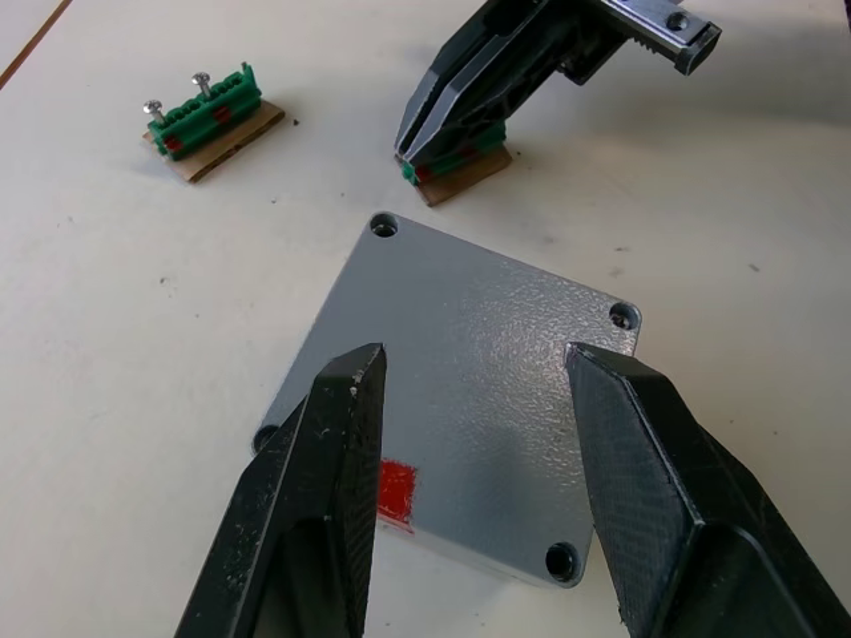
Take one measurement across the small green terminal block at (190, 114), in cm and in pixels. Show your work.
Actual span ≈ 4.7 cm
Opposite edges: (152, 137), (254, 77)
Span in pixels = √((254 - 152)² + (137 - 77)²) = 118 px
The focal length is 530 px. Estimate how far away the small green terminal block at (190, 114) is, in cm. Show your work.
Distance = focal length · actual span / span in pixels = 530 · 4.7 / 118 = 21.1 cm
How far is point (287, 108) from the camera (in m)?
0.226
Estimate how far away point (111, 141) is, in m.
0.209
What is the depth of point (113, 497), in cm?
15.3
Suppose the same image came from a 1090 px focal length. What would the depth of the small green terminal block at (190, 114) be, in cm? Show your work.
Distance = focal length · actual span / span in pixels = 1090 · 4.7 / 118 = 43.4 cm
